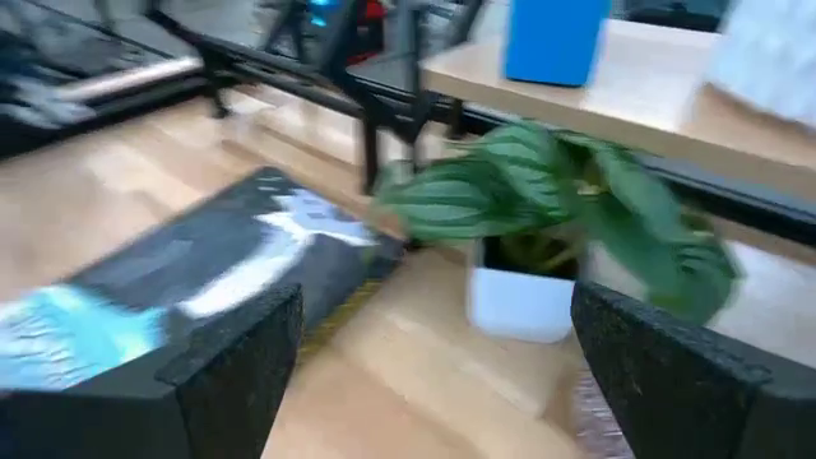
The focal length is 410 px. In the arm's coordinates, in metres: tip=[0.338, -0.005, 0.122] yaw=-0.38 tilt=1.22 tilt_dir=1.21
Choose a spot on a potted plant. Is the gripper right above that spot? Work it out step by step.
Potted plant: pixel (545, 191)
Where the gripper would land: below the image
Error right in the image ~ 0.051 m
Error up in the image ~ 0.084 m
Image right, in the arm's axes = (cos(yaw), sin(yaw)) = (cos(-0.38), sin(-0.38)) = (0.929, -0.371)
Image up, in the arm's axes = (-sin(yaw), cos(yaw)) = (0.371, 0.929)
Move = error right * image right + error up * image up = 0.051 * (0.929, -0.371) + 0.084 * (0.371, 0.929) = (0.079, 0.059) m
Target = tip + move = (0.338, -0.005) + (0.079, 0.059) = (0.417, 0.054) m
Distance to move = sqrt(0.079**2 + 0.059**2) = 0.099 m
Lined up (within 0.02 m)? 0.099 >= 0.02, so no
